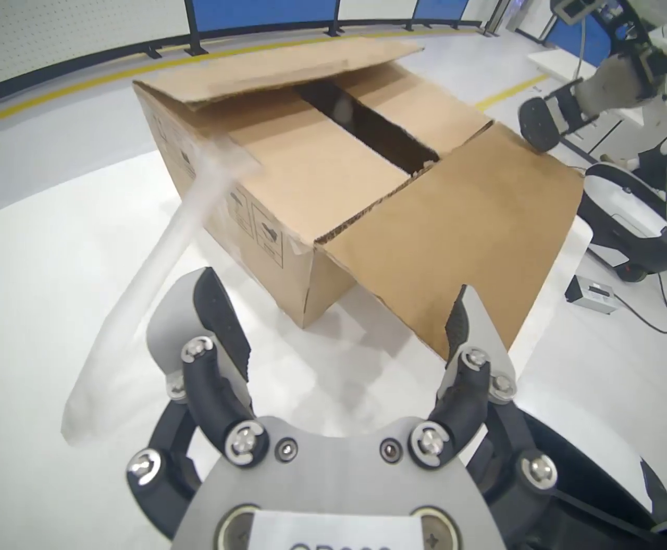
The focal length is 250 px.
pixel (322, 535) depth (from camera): 46 millimetres
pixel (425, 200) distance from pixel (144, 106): 263 millimetres
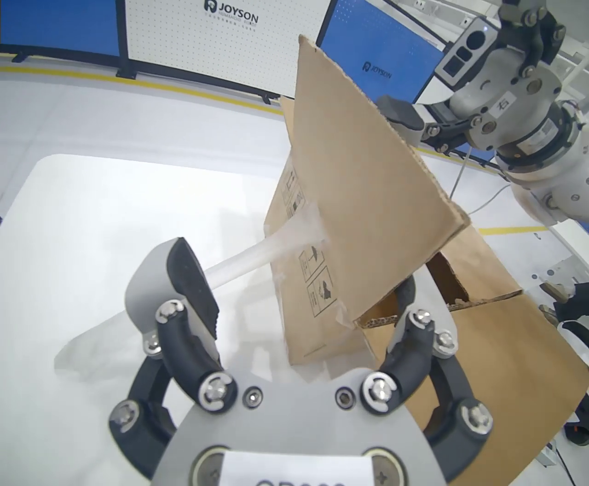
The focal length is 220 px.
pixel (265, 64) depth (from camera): 1846 millimetres
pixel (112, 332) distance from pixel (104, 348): 17 millimetres
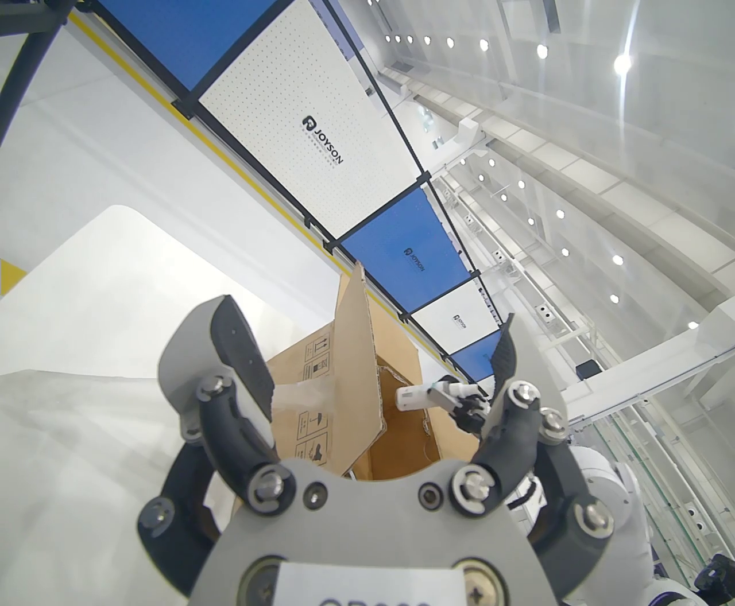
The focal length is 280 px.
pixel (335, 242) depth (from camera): 2649 millimetres
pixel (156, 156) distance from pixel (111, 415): 1589 millimetres
